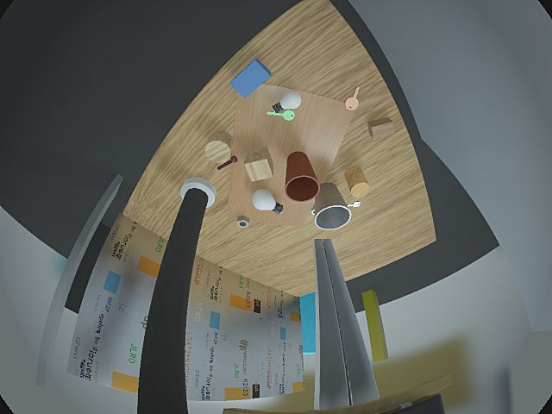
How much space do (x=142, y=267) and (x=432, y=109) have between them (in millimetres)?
1249

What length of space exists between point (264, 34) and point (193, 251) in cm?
40.0

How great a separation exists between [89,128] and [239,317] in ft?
4.730

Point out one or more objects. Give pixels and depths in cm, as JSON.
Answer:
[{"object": "cup", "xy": [301, 185], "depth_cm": 42.0}, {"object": "key", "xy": [352, 101], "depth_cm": 33.4}, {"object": "bulb", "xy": [288, 102], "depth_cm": 31.6}, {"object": "block", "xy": [250, 78], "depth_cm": 27.6}, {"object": "cylinder", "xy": [219, 147], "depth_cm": 36.3}]

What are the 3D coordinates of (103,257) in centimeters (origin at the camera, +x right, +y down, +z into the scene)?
(-50.8, 14.9, 45.3)

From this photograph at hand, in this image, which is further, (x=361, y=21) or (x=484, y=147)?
(x=361, y=21)

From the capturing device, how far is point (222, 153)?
373mm

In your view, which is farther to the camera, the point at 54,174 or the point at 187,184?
the point at 54,174

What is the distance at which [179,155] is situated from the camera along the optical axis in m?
0.422

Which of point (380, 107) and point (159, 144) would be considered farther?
point (159, 144)

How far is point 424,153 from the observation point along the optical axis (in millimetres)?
1108

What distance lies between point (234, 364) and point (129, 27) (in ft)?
5.017

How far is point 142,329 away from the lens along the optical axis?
17.40 inches

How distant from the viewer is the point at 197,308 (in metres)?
0.628

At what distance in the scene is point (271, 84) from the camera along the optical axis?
319 mm

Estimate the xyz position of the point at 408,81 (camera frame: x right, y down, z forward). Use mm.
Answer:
(600, -569, 687)

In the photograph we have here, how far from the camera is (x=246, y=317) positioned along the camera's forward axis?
0.762 m

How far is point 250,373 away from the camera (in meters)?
0.619
